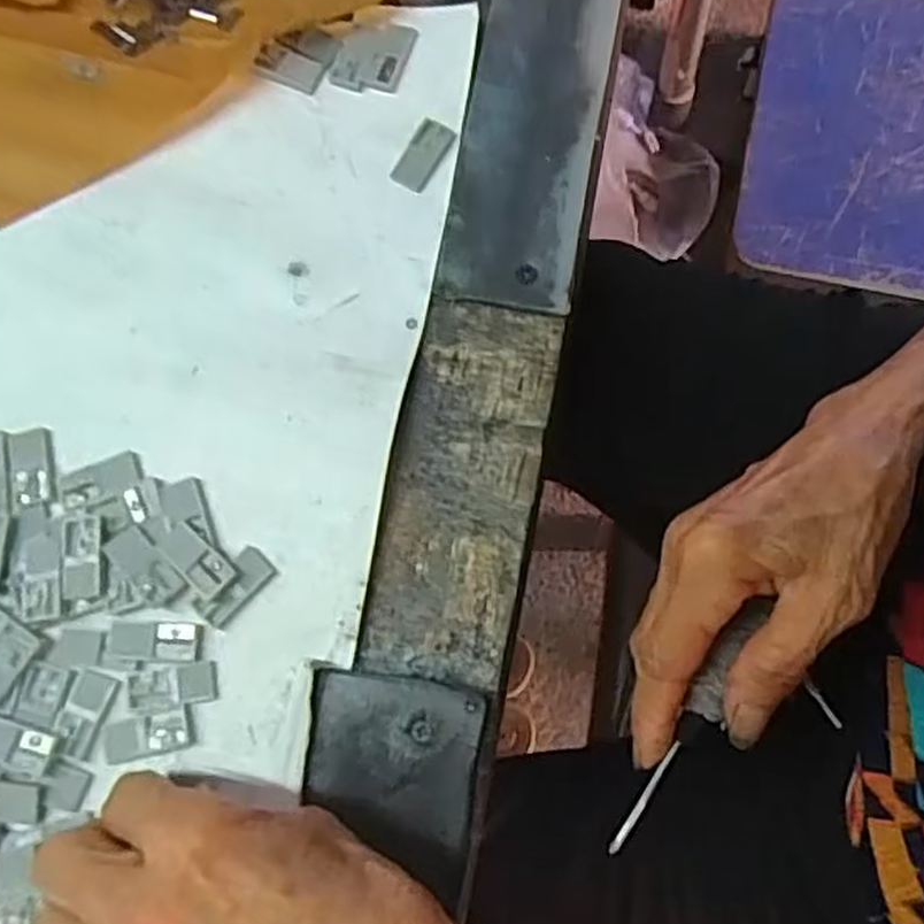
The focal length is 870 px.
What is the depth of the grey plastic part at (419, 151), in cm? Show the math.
Opposite edges: (444, 124), (404, 189)
Actual span ≈ 3.0 cm
Span in pixels = √((444 − 404)² + (189 − 124)²) = 76 px
Distance from the camera = focal length × actual span / span in pixels = 870 × 3.0 / 76 = 34.3 cm
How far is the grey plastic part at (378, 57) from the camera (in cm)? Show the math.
Opposite edges: (334, 56), (411, 56)
Actual span ≈ 3.1 cm
Span in pixels = 411 − 334 = 77 px
Distance from the camera = focal length × actual span / span in pixels = 870 × 3.1 / 77 = 35.0 cm
